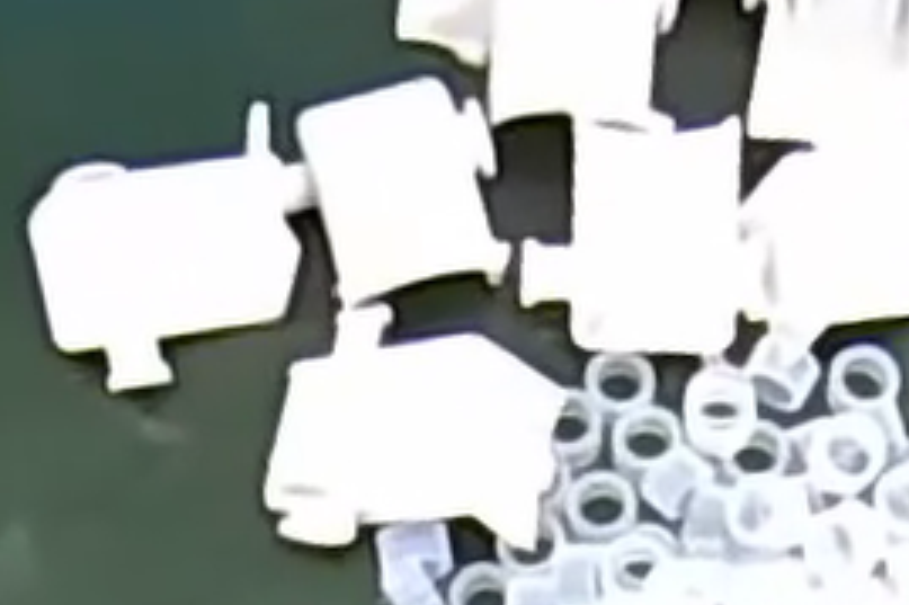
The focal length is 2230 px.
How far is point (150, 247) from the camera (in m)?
0.273
